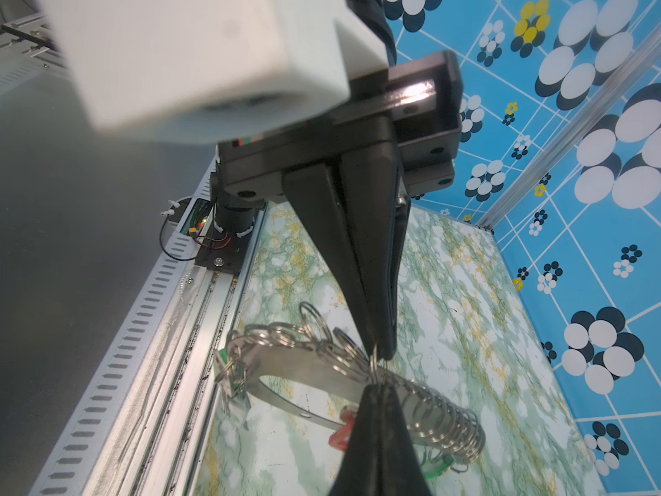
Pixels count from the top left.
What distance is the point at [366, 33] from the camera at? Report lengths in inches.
2.9
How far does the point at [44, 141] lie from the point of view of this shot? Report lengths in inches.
21.9
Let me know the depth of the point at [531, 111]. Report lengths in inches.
26.1
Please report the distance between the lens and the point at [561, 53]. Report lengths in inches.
22.3
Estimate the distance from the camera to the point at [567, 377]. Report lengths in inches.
23.2
